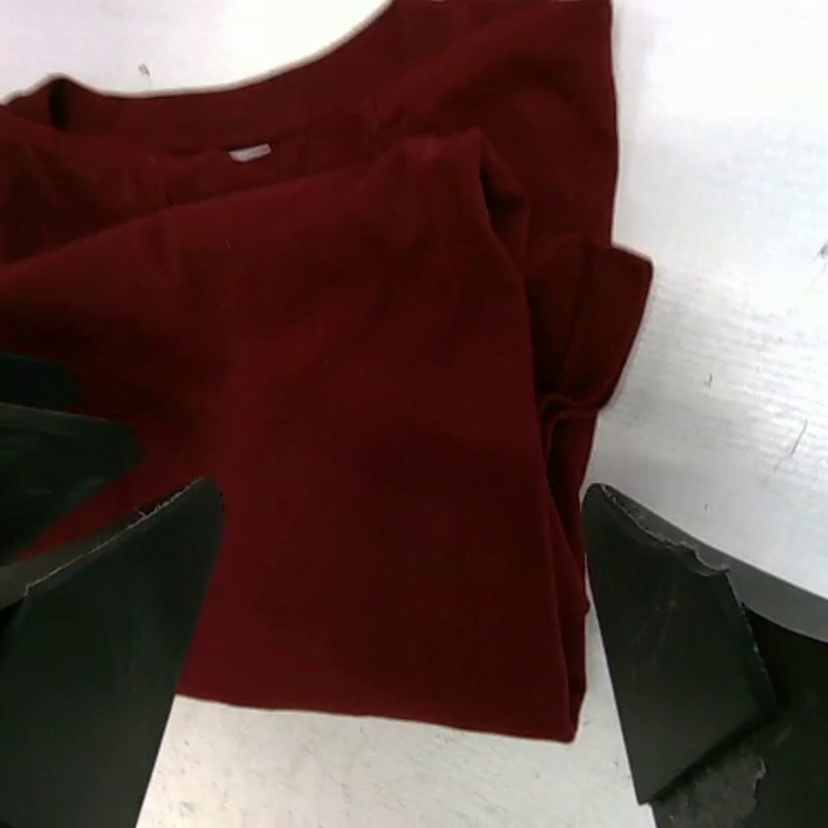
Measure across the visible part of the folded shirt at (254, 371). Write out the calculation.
Physical size ≈ 23.9 cm
Edges: (217, 701), (288, 70)
Apparent size = √((288 − 217)² + (701 − 70)²) = 635 px
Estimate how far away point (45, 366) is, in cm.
24.0
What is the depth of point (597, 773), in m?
0.23
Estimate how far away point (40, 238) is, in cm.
27.5
